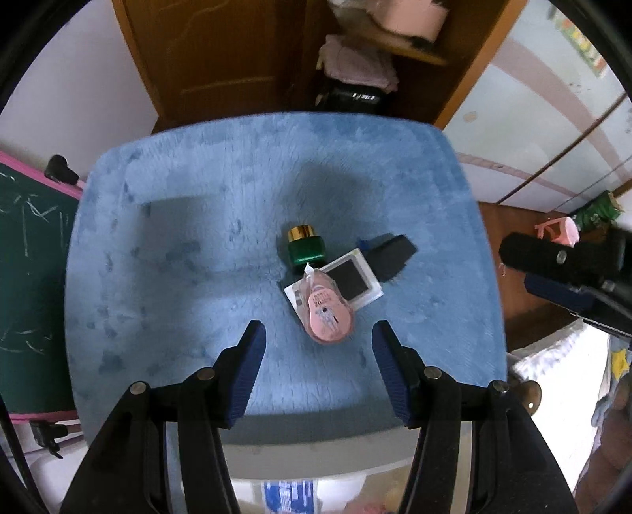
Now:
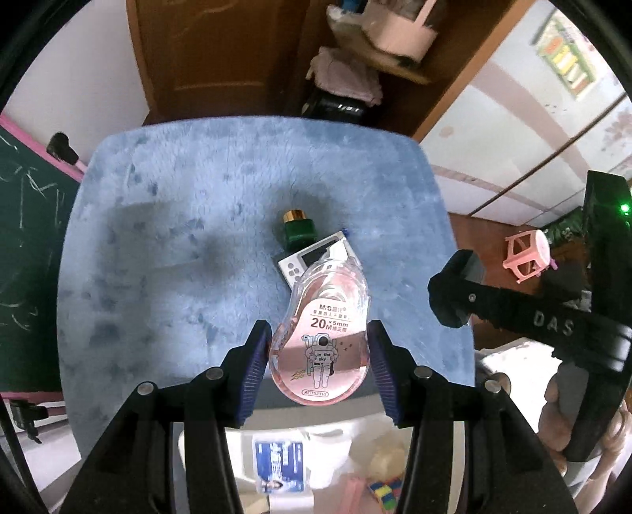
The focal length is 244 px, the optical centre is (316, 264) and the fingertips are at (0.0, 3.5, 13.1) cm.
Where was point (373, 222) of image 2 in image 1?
[396, 230]
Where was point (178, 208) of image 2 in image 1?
[173, 230]
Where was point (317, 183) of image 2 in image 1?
[328, 188]
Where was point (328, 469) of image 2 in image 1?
[340, 502]
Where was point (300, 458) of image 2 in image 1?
[310, 494]
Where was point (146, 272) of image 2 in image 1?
[145, 302]
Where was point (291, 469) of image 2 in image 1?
[301, 503]
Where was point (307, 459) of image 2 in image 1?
[318, 493]
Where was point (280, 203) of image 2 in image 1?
[285, 216]
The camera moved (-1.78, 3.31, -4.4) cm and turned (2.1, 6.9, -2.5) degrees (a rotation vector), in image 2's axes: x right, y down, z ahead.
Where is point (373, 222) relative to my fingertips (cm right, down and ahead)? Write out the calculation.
In image 1: (396, 230)
Lens distortion: small
With the camera's turn undone = (396, 230) rotated by (-2.1, -6.9, 2.5) degrees = (365, 243)
Shift in y = 243 - 222 = 21 px
Pixels from centre = 243 - 264 = -21 px
Depth = (focal length · move down - pixels from centre · move ahead) / shift = (244 · 3.31 - (-21) · (-4.4)) / 21 = (807.64 - 92.4) / 21 = 715.24 / 21 = 34.1 cm
Right of the camera ≈ 8.2 cm
Down from the camera ≈ -6.0 cm
Offset = (right, down, depth) - fingertips = (8.2, -6.0, 34.1) - (0.0, 3.5, 13.1) = (8.2, -9.5, 21.0) cm
Between the fingers? no
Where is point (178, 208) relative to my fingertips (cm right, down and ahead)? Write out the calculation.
In image 1: (173, 230)
Lens distortion: large, but it has little effect on this depth
With the camera's turn undone = (173, 230) rotated by (-2.1, -6.9, 2.5) degrees = (133, 229)
Shift in x = 133 - 178 = -45 px
Pixels from centre = 133 - 316 = -183 px
Depth = (focal length · move right - pixels from centre · move ahead) / shift = (244 · (-1.78) - (-183) · (-4.4)) / (-45) = (-434.32 - 805.2) / (-45) = -1239.52 / (-45) = 27.5 cm
Right of the camera ≈ -18.0 cm
Down from the camera ≈ -7.3 cm
Offset = (right, down, depth) - fingertips = (-18.0, -7.3, 27.5) - (0.0, 3.5, 13.1) = (-18.0, -10.8, 14.4) cm
Between the fingers? no
